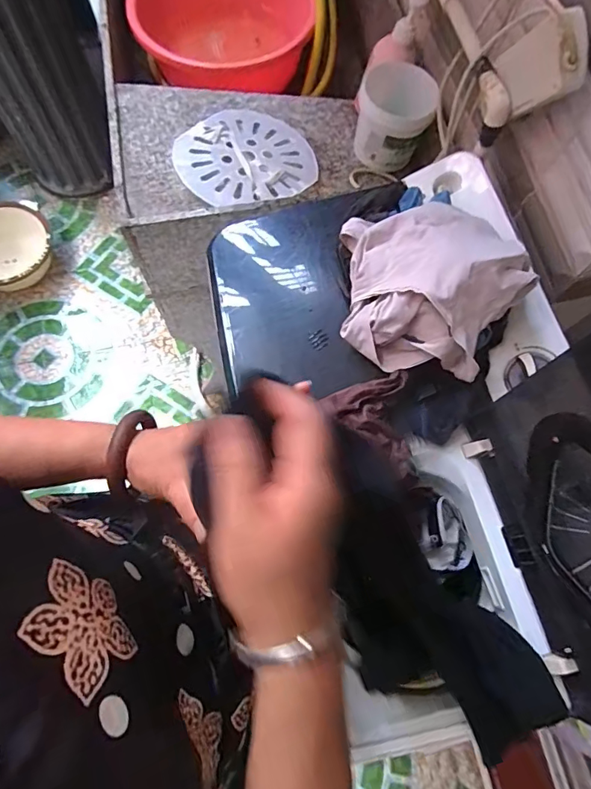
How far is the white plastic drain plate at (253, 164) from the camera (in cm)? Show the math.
Opposite edges: (171, 158), (317, 159)
Physical size ≈ 24.8 cm
Apparent size = √((317 - 171)² + (159 - 158)²) = 146 px
Focal length ≈ 460 px
Depth = focal length · physical size / apparent size = 460 · 24.8 / 146 = 78.1 cm
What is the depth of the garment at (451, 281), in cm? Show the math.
Opposite edges: (349, 279), (538, 279)
Physical size ≈ 21.6 cm
Apparent size = 538 - 349 = 189 px
Depth = focal length · physical size / apparent size = 460 · 21.6 / 189 = 52.6 cm
